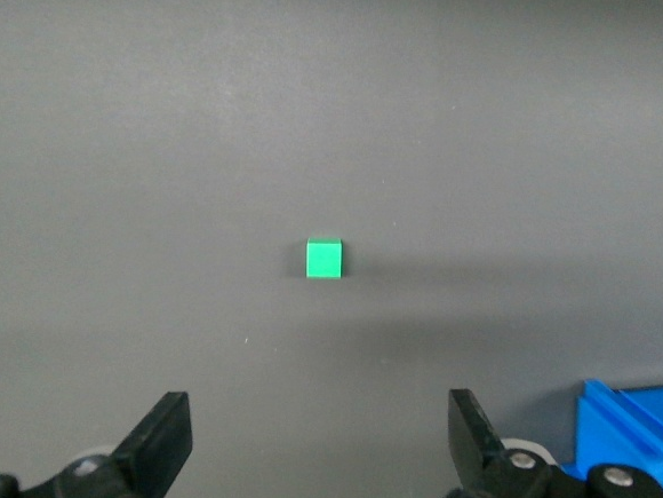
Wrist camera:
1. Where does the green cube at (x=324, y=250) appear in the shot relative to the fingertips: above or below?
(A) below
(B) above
B
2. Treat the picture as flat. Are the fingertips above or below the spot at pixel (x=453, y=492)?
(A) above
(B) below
A
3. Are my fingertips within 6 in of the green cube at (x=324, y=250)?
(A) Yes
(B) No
B
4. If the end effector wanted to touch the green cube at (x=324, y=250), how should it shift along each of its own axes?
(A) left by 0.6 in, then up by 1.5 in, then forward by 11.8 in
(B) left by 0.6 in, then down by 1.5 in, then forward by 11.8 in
A
